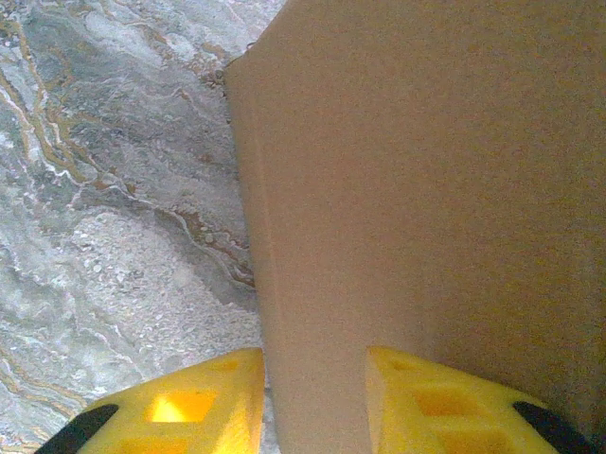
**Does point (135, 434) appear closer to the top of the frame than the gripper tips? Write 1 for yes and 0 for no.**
0

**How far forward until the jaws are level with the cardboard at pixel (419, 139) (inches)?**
0.5in

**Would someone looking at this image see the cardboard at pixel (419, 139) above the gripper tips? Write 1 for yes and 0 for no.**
1

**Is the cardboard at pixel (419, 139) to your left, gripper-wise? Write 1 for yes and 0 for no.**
0

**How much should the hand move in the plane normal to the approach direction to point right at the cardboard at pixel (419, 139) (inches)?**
right 0.9in; up 2.1in

